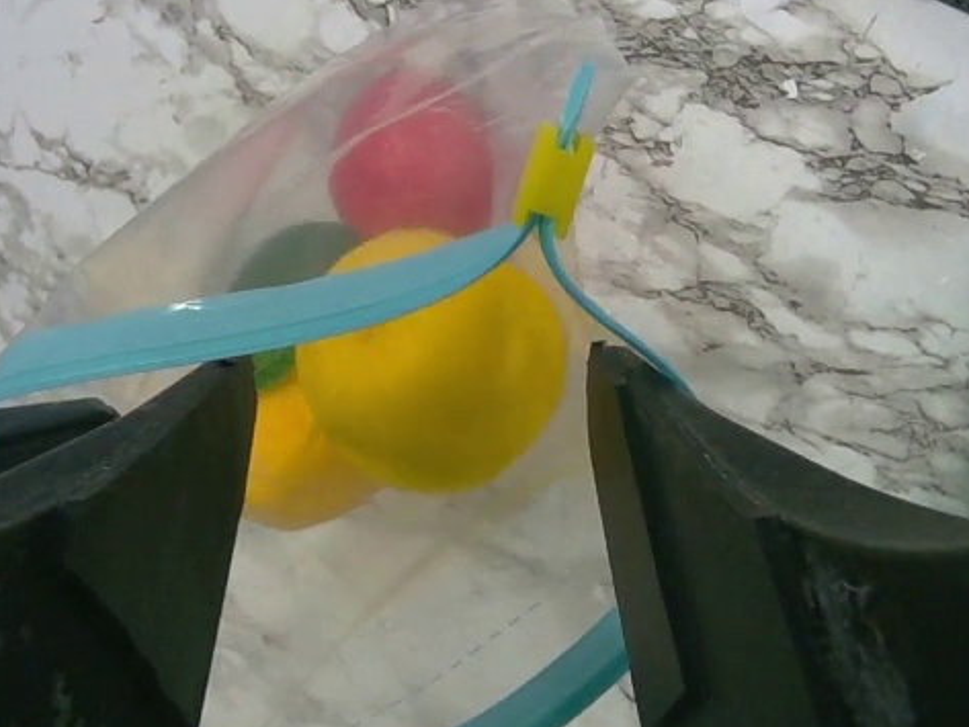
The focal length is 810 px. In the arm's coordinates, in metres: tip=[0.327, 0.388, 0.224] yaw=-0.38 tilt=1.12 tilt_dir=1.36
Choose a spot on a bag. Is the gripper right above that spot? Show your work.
Bag: pixel (406, 340)
Spot straight below the gripper: (425, 369)
Gap right in the picture ~ -0.029 m
Gap up in the picture ~ 0.014 m
Picture right, in the arm's axes = (cos(yaw), sin(yaw)) = (cos(-0.38), sin(-0.38)) = (0.929, -0.371)
Picture up, in the arm's axes = (-sin(yaw), cos(yaw)) = (0.371, 0.929)
Move = gap right * picture right + gap up * picture up = -0.029 * (0.929, -0.371) + 0.014 * (0.371, 0.929) = (-0.022, 0.024) m
Goal = tip + move = (0.327, 0.388) + (-0.022, 0.024) = (0.305, 0.412) m
Distance to move = sqrt((-0.022)**2 + 0.024**2) = 0.033 m
Lined up (within 0.02 m)? 0.033 >= 0.02, so no
